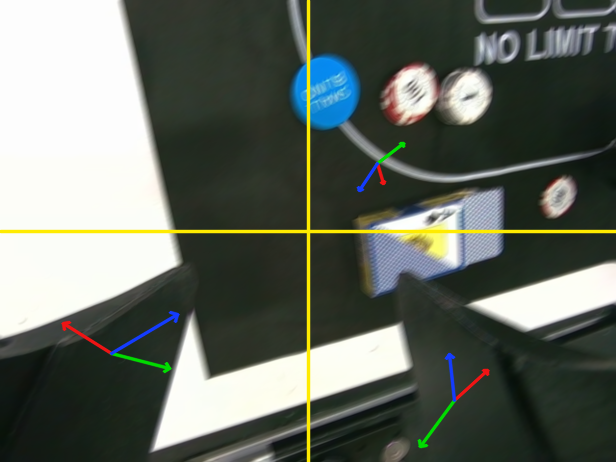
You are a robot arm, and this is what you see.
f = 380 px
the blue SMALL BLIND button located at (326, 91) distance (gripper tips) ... 17.6 centimeters
